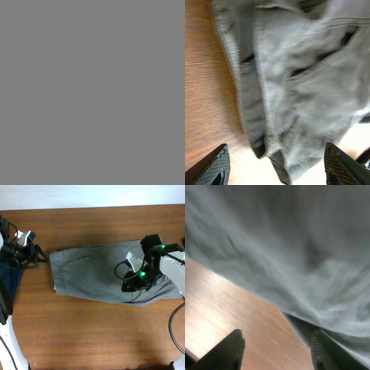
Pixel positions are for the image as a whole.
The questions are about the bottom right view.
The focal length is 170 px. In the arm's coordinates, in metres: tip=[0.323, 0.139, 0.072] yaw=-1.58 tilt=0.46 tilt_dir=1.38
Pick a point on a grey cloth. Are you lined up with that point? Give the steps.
Grey cloth: at (320, 252)
Going straight down, the gripper lands at: (309, 292)
Gap right in the picture ≈ 0.006 m
Gap up in the picture ≈ 0.037 m
Picture right, in the arm's axes = (cos(yaw), sin(yaw)) = (cos(-1.58), sin(-1.58)) = (-0.009, -1.000)
Picture up, in the arm's axes = (-sin(yaw), cos(yaw)) = (1.000, -0.009)
Move = gap right × picture right + gap up × picture up = 0.006 × (-0.009, -1.000) + 0.037 × (1.000, -0.009) = (0.037, -0.006) m
Target = tip + move = (0.323, 0.139) + (0.037, -0.006) = (0.360, 0.133) m
Length of the move = √(0.037² + (-0.006)²) = 0.037 m
Lined up (within 0.02 m)? 0.037 ≥ 0.02, so no
